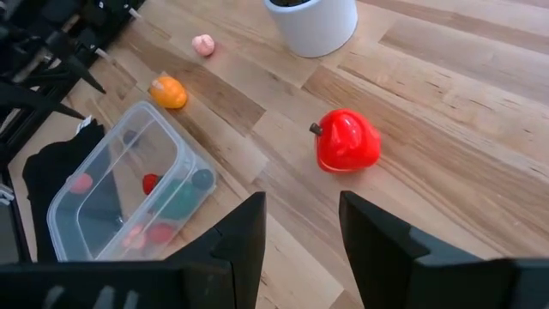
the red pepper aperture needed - 5.8 centimeters
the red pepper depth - 23.4 centimeters
